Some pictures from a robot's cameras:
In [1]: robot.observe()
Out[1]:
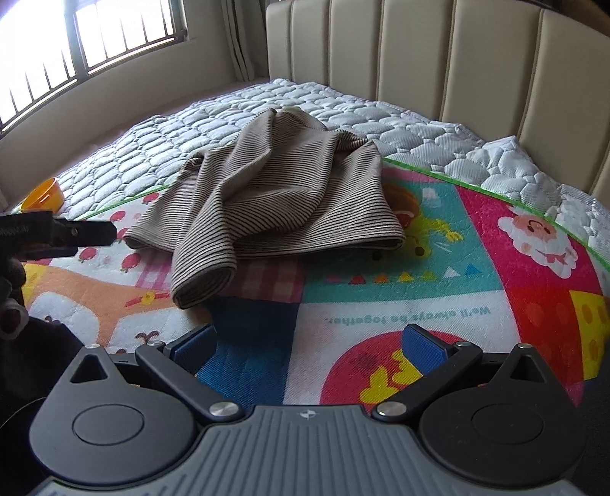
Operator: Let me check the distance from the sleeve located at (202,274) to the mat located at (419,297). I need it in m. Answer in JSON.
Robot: {"value_m": 0.188}
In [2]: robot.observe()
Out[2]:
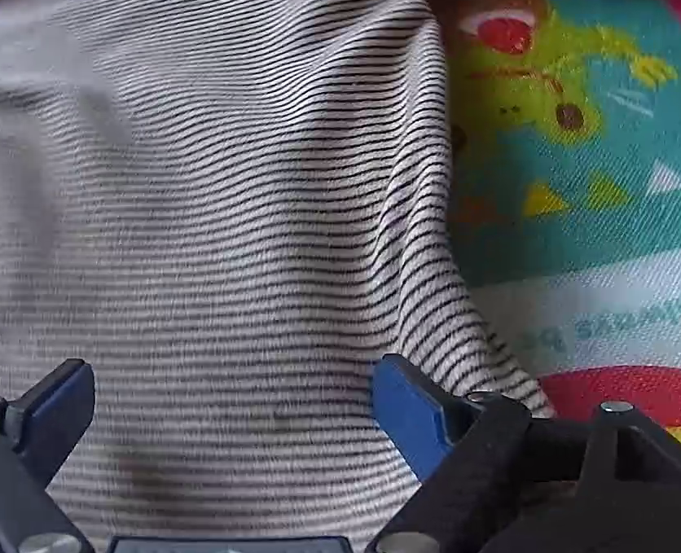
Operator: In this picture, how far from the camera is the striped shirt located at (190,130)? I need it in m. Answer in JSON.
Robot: {"value_m": 0.207}
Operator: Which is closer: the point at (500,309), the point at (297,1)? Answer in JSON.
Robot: {"value": "point at (500,309)"}
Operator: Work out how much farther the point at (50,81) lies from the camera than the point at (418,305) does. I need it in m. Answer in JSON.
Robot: {"value_m": 0.079}
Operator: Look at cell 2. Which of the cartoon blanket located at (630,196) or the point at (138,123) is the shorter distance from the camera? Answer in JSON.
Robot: {"value": "cartoon blanket located at (630,196)"}
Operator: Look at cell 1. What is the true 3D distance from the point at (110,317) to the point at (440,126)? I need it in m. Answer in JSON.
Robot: {"value_m": 0.641}
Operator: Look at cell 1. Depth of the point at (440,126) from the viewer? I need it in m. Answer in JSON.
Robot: {"value_m": 0.494}
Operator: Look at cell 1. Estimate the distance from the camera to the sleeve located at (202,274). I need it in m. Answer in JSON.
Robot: {"value_m": 0.221}
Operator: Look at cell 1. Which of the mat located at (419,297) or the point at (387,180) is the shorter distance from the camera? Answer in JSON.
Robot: {"value": "mat located at (419,297)"}
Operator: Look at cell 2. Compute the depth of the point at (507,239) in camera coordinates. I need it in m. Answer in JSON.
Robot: {"value_m": 0.180}
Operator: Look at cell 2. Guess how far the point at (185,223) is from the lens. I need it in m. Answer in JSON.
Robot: {"value_m": 0.187}
